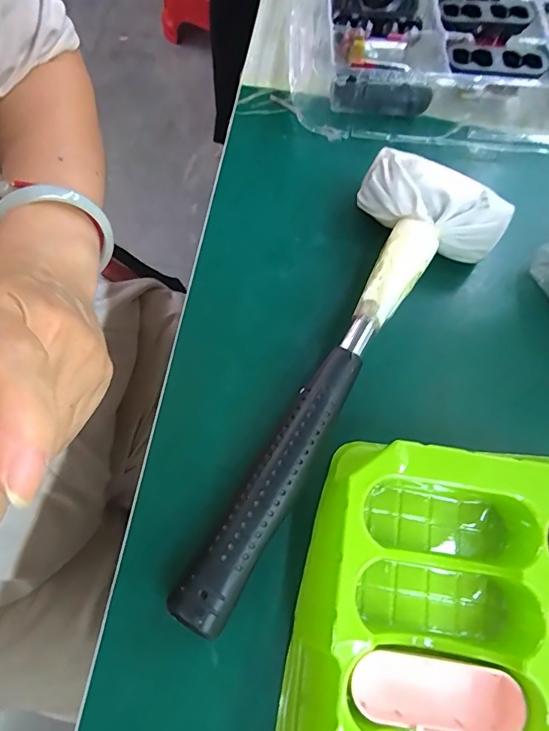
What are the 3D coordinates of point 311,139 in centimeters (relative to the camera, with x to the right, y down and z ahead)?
(2.4, -14.6, 29.5)

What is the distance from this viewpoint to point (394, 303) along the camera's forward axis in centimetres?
22.2

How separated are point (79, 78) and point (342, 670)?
359 millimetres

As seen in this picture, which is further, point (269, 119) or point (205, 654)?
point (269, 119)

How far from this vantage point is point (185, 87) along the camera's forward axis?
150.3 centimetres

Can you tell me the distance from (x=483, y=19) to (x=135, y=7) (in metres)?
1.91

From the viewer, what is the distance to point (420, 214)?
23.6 cm

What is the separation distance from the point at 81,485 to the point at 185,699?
191mm

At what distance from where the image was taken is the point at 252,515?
18.7 cm

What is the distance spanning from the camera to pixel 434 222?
23.6 centimetres

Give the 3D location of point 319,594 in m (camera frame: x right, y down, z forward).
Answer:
(0.018, 0.090, 0.179)

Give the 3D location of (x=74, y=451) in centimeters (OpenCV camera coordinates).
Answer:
(-14.3, 6.2, 32.4)

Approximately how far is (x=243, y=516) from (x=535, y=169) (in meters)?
0.28

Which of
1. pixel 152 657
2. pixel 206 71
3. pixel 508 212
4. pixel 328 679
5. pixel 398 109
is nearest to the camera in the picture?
pixel 328 679

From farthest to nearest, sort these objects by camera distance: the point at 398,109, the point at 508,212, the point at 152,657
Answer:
the point at 398,109 → the point at 508,212 → the point at 152,657

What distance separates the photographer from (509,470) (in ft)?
0.62

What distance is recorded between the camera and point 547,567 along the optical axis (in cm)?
17.7

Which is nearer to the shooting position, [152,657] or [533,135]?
[152,657]

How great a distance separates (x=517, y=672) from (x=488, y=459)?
0.255 feet

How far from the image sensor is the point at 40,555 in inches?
12.53

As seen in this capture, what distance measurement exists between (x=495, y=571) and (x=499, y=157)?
249 mm

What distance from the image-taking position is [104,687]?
18.1 cm

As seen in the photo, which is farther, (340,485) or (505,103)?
(505,103)
